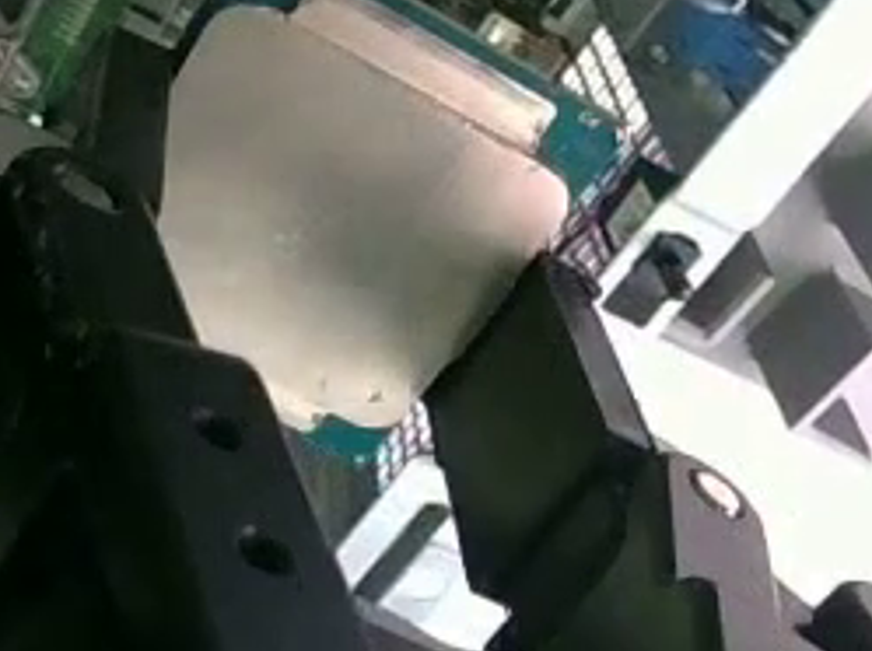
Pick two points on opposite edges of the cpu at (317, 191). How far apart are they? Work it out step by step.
Actual span ~ 4.1 cm
Endpoints: (170, 104), (498, 299)
Span in pixels = sqrt((498 - 170)**2 + (299 - 104)**2) = 382 px
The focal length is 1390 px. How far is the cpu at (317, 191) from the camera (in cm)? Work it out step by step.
Distance from the camera = focal length * actual span / span in pixels = 1390 * 4.1 / 382 = 14.9 cm
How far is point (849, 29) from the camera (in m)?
0.22
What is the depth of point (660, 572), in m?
0.10
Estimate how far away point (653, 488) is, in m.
0.12
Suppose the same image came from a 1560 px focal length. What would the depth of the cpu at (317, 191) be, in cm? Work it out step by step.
Distance from the camera = focal length * actual span / span in pixels = 1560 * 4.1 / 382 = 16.7 cm
